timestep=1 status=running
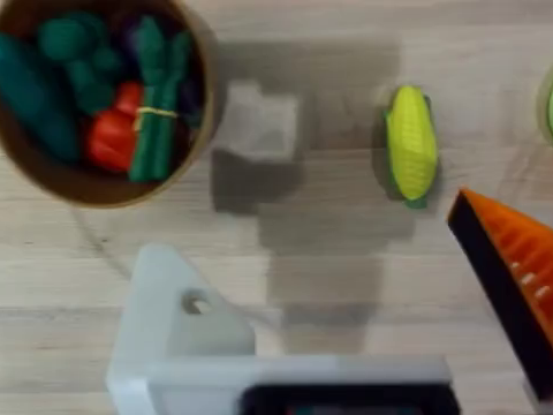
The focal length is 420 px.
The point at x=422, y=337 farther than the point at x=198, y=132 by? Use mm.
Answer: The extra depth of the point at x=422, y=337 over the point at x=198, y=132 is 48 mm.
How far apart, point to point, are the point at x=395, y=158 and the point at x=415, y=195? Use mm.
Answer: Measured in 3D, the distance from the point at x=395, y=158 to the point at x=415, y=195 is 33 mm.
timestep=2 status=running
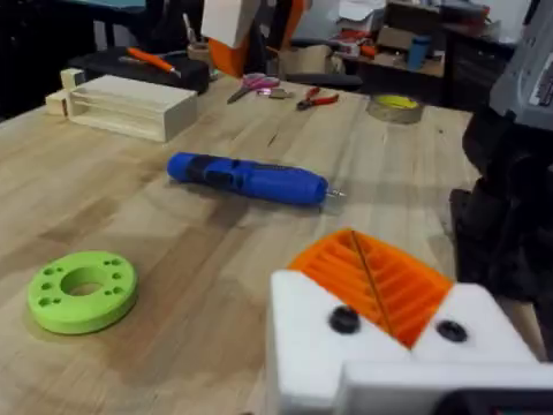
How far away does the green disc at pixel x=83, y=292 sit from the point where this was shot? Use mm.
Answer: The distance between the lens and the green disc at pixel x=83, y=292 is 366 mm.
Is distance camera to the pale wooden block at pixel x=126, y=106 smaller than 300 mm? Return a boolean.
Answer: False
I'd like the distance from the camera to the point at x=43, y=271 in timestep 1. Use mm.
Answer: The range from the camera to the point at x=43, y=271 in timestep 1 is 353 mm.
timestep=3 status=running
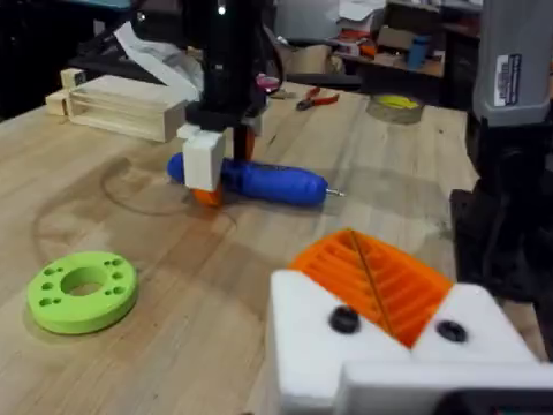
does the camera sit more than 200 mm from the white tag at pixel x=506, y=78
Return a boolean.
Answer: True
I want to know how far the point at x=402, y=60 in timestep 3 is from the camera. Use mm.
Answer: The point at x=402, y=60 in timestep 3 has a depth from the camera of 2275 mm.
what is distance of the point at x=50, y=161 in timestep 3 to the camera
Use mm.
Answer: Looking through the camera, the point at x=50, y=161 in timestep 3 is about 570 mm away.
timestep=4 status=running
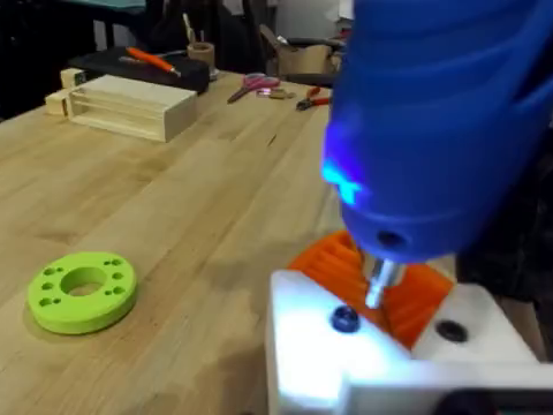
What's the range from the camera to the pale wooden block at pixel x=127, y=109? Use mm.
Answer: From the lens, the pale wooden block at pixel x=127, y=109 is about 659 mm away.
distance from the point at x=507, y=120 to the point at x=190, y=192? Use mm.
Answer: The direct distance between the point at x=507, y=120 and the point at x=190, y=192 works out to 470 mm.
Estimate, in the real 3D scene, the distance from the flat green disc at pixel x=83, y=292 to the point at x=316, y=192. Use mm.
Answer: The distance separating the flat green disc at pixel x=83, y=292 and the point at x=316, y=192 is roughly 319 mm.
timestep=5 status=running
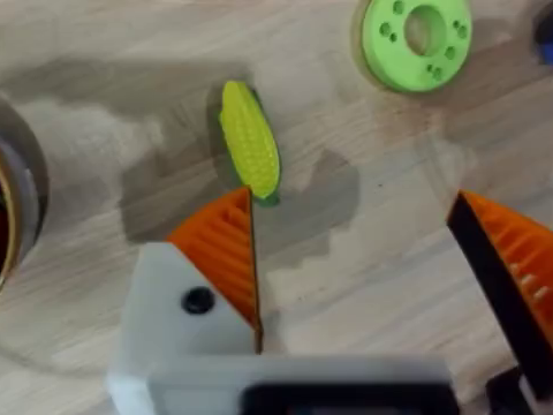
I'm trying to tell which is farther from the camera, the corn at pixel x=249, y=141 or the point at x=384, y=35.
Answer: Of the corn at pixel x=249, y=141 and the point at x=384, y=35, the camera is farther from the point at x=384, y=35.
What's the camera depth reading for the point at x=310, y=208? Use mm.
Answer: The camera's distance to the point at x=310, y=208 comes out to 350 mm.
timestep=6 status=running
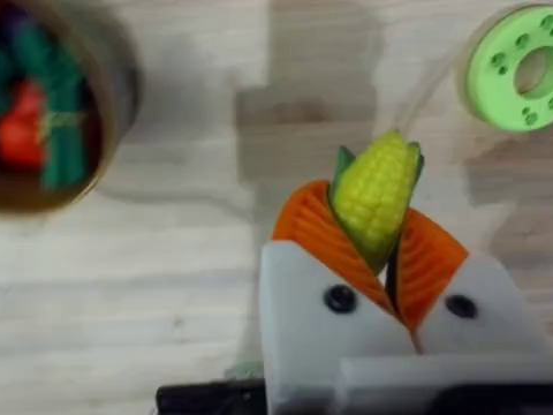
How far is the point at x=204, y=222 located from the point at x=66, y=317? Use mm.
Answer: Going straight from the point at x=204, y=222 to the point at x=66, y=317 covers 158 mm.
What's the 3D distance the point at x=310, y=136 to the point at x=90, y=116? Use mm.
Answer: The point at x=310, y=136 and the point at x=90, y=116 are 169 mm apart.
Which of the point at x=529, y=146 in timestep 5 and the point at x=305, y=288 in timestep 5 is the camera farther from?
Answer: Of the point at x=529, y=146 in timestep 5 and the point at x=305, y=288 in timestep 5, the one sitting further away is the point at x=529, y=146 in timestep 5.
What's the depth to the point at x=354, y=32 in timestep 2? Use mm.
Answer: The point at x=354, y=32 in timestep 2 is at a depth of 2373 mm.
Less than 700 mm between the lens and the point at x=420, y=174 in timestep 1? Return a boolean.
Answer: True
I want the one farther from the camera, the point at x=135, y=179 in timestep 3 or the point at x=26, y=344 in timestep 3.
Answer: Measured from the camera, the farther of the point at x=135, y=179 in timestep 3 and the point at x=26, y=344 in timestep 3 is the point at x=135, y=179 in timestep 3.
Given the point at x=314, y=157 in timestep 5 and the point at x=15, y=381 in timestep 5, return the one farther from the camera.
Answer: Comparing how far the point at x=314, y=157 in timestep 5 and the point at x=15, y=381 in timestep 5 are from the camera, the farther is the point at x=314, y=157 in timestep 5.
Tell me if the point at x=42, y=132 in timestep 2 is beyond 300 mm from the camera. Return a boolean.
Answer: True
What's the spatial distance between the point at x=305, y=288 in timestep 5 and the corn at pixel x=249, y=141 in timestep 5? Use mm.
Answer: Going straight from the point at x=305, y=288 in timestep 5 to the corn at pixel x=249, y=141 in timestep 5 covers 134 mm.
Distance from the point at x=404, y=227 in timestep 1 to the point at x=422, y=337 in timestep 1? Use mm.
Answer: Taking depth into account, the point at x=422, y=337 in timestep 1 and the point at x=404, y=227 in timestep 1 are 95 mm apart.
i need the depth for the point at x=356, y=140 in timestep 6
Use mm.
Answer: Seen from the camera, the point at x=356, y=140 in timestep 6 lies at a depth of 353 mm.
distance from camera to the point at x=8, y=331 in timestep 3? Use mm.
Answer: From where the picture was taken, the point at x=8, y=331 in timestep 3 is about 326 mm away.
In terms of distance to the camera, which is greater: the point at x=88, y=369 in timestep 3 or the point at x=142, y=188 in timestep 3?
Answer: Ranking the point at x=88, y=369 in timestep 3 and the point at x=142, y=188 in timestep 3 by depth, the farther comes out as the point at x=142, y=188 in timestep 3.
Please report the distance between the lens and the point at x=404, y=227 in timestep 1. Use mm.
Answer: Measured from the camera, the point at x=404, y=227 in timestep 1 is 358 mm away.
